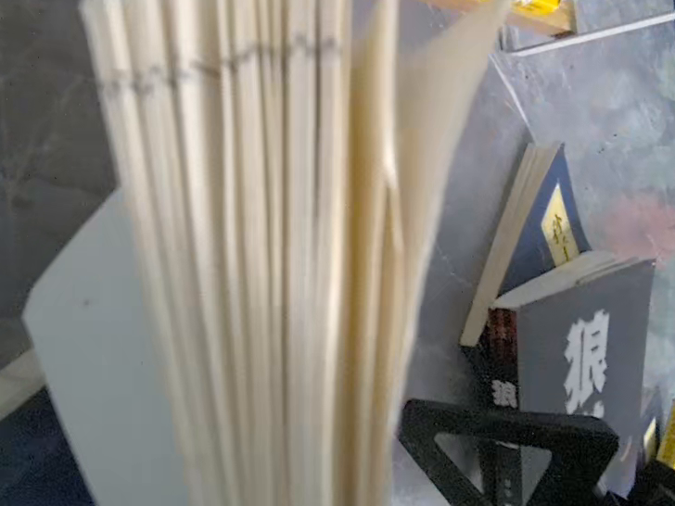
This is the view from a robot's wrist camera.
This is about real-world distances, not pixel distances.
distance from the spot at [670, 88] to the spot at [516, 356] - 48.4 centimetres
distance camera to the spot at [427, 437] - 24.3 centimetres
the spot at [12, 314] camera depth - 13.7 centimetres
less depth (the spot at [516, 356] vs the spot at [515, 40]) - The spot at [516, 356]
